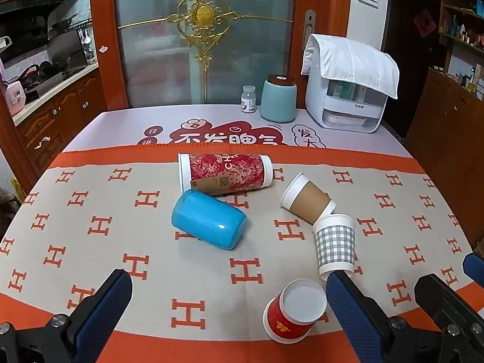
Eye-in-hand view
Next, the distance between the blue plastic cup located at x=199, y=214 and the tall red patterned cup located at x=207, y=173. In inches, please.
3.3 in
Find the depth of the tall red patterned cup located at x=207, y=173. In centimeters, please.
39.6 cm
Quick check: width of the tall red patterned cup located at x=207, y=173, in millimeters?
72 mm
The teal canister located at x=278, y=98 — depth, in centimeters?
62.5 cm
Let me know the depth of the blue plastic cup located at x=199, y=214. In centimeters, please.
34.7 cm
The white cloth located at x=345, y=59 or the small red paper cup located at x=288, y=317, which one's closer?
The small red paper cup
